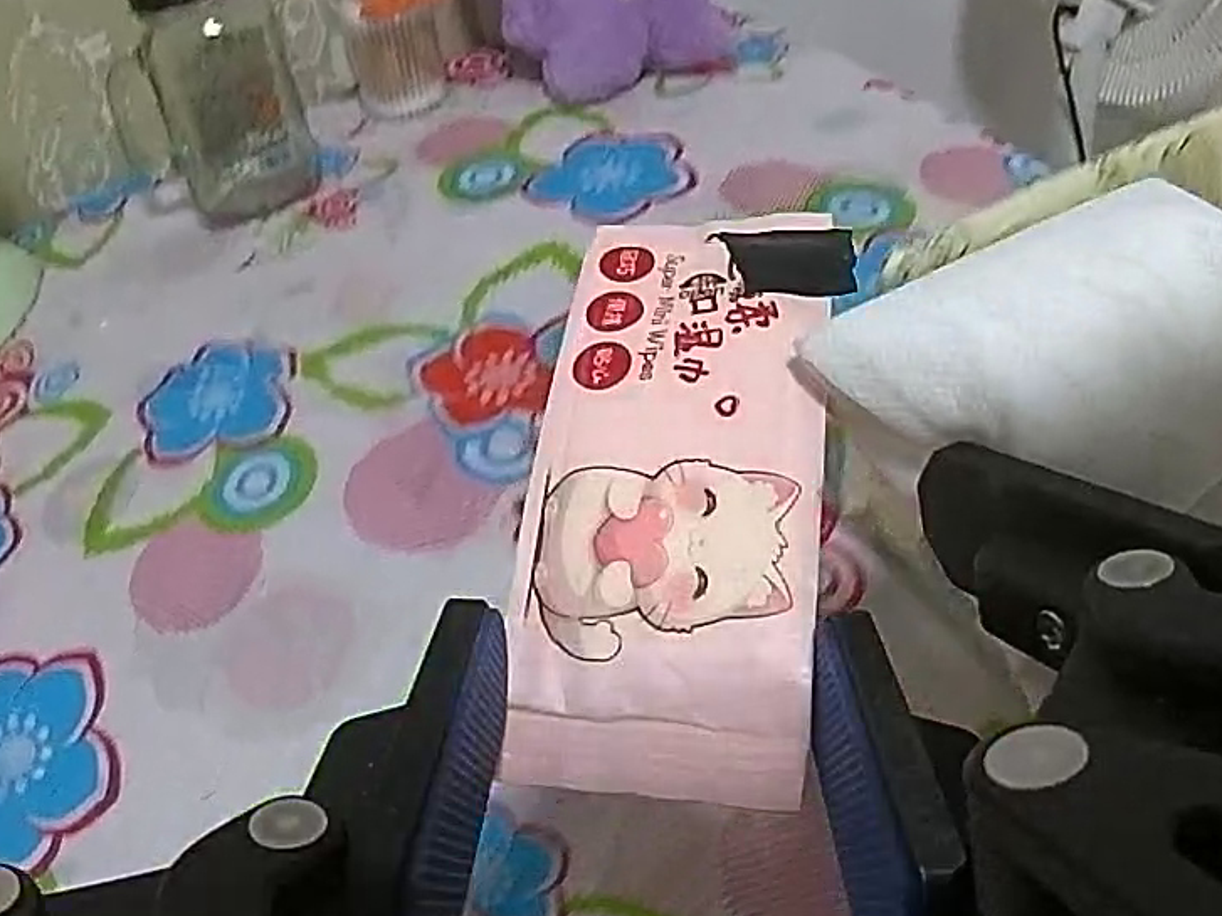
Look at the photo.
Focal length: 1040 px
Input: Would you say the pink wet-wipe pack near (659, 604) is wider than 2.1 inches? (Y/N)
Output: N
